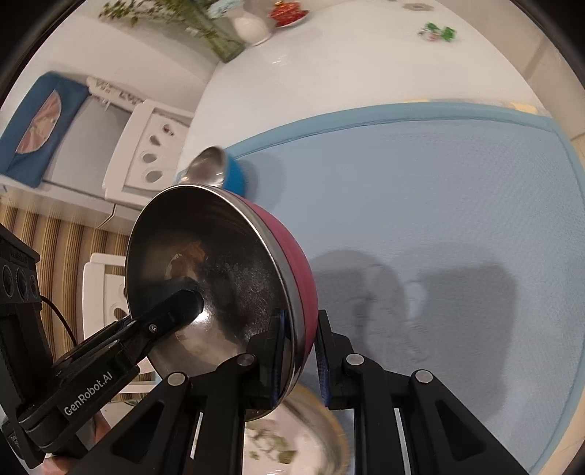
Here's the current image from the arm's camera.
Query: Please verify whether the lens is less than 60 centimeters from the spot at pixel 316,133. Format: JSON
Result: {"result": true}
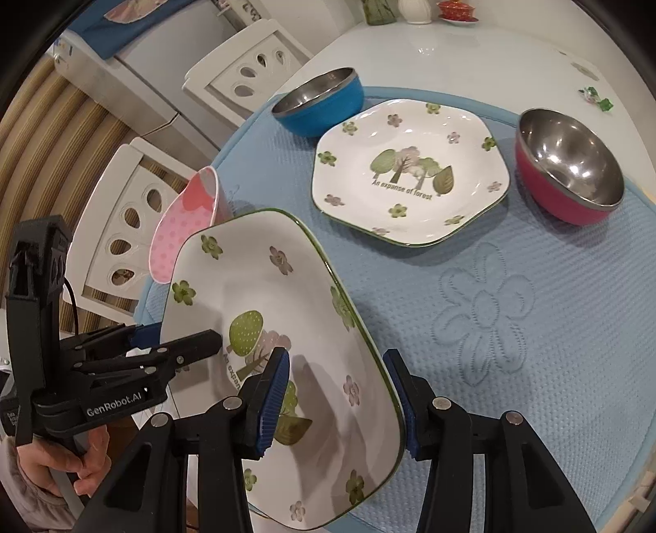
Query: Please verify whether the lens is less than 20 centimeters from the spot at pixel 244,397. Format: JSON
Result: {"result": true}
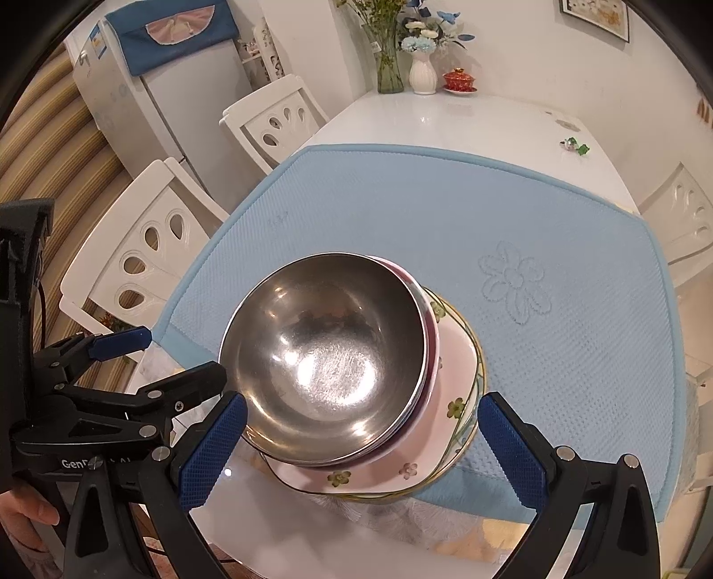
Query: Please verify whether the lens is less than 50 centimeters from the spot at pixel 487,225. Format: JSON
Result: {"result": true}
